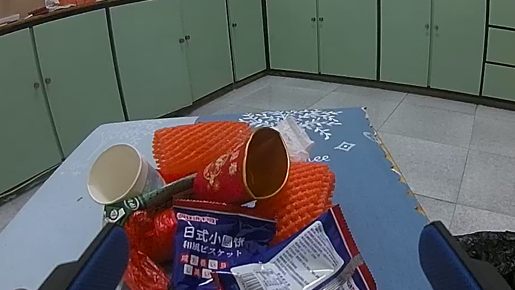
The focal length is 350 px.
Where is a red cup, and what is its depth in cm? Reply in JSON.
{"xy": [242, 181], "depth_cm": 28.7}
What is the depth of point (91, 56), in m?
1.59
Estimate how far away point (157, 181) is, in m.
0.35
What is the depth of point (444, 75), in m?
2.12
